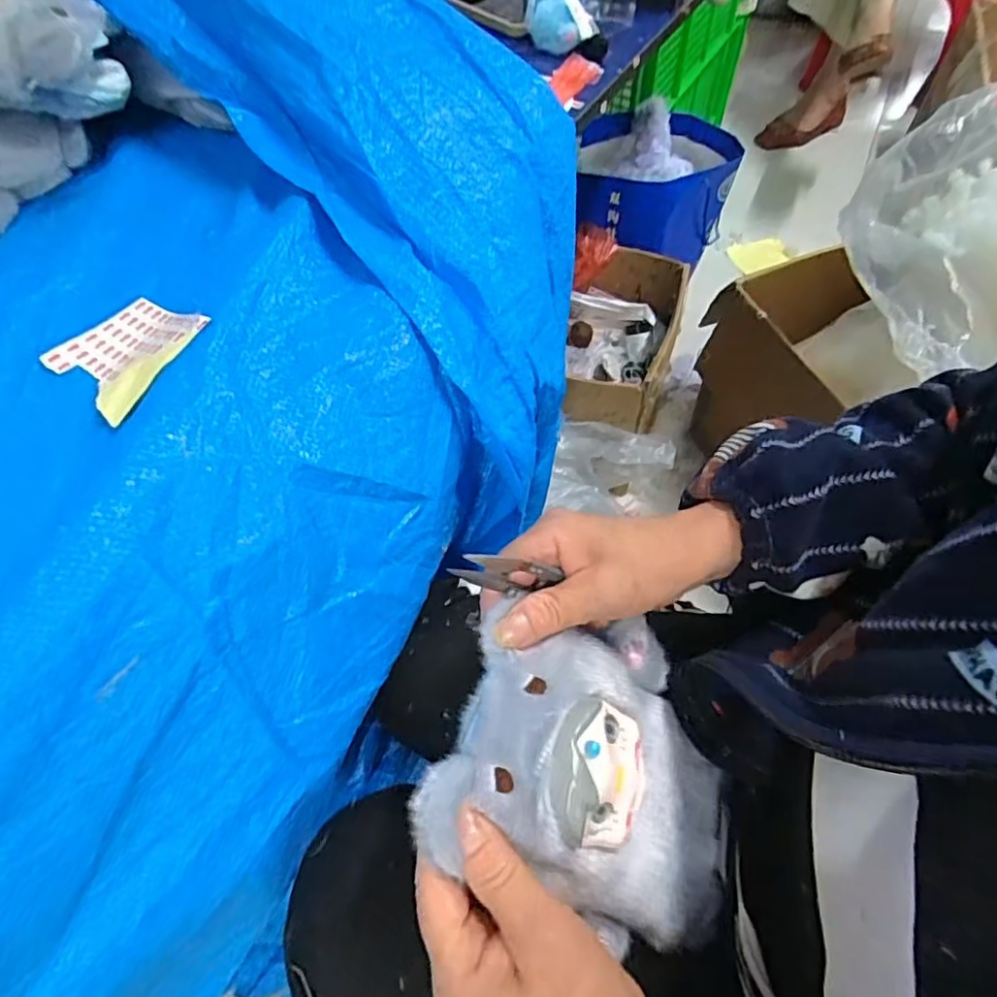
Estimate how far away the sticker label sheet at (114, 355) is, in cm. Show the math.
Opposite edges: (205, 315), (109, 427)
Actual size ≈ 8.7 cm
Size in the image = sqrt((205 - 109)^2 + (427 - 315)^2) = 148 px
Focal length ≈ 610 px
Depth = focal length * actual size / size in the image = 610 * 8.7 / 148 = 35.9 cm
